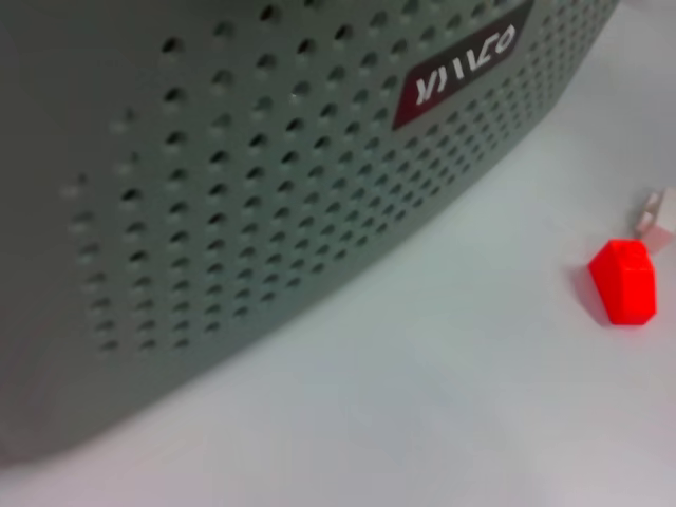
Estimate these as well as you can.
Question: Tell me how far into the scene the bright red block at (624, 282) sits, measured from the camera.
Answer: 10.6 inches

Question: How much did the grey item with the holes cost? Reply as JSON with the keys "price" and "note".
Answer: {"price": null, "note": "The price can't be told from the photo."}

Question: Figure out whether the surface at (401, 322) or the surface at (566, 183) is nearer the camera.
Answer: the surface at (401, 322)

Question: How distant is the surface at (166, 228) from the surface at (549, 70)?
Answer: 7.3 inches

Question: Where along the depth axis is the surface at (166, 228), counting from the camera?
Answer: 5.6 inches

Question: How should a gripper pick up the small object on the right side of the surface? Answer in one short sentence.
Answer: Close the jaws gently across two opposite sides and lift straight up.

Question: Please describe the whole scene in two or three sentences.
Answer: A large grey item with rows of small holes and a dark red label fills the upper left of the view. A small bright red block lies on a pale surface to the right, with a small whitish and pink object partly in view at the right edge. The image is rather blurry.

